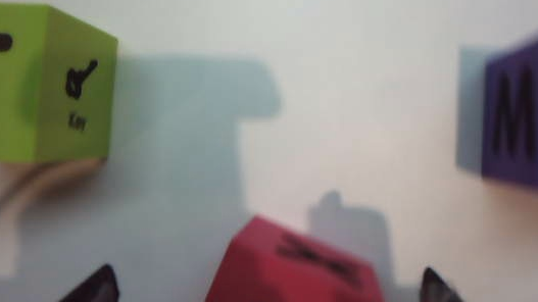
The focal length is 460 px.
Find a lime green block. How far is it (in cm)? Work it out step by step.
Pixel: (48, 87)
Edges: (46, 5), (46, 160)
Size in pixels = 160 - 5 = 155 px
Real size ≈ 5.0 cm
Depth = focal length * real size / size in pixels = 460 * 5.0 / 155 = 14.8 cm
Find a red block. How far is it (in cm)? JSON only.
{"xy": [286, 287], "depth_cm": 13.8}
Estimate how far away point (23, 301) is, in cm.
19.1
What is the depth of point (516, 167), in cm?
15.3
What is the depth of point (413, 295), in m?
0.18
